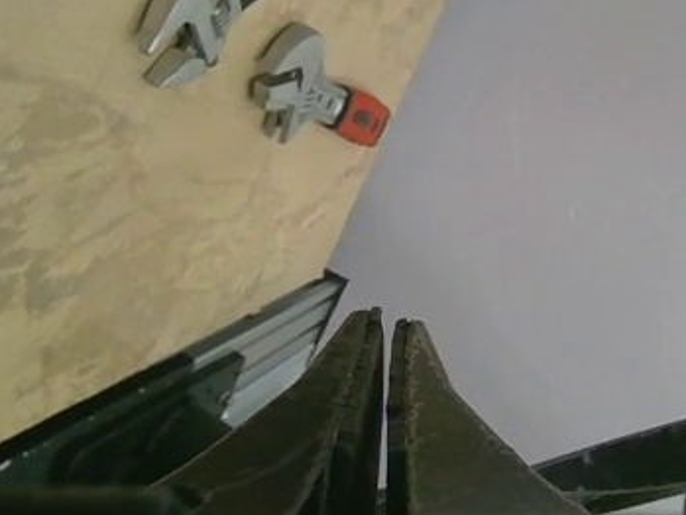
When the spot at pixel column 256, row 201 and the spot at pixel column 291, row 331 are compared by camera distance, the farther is the spot at pixel column 291, row 331.
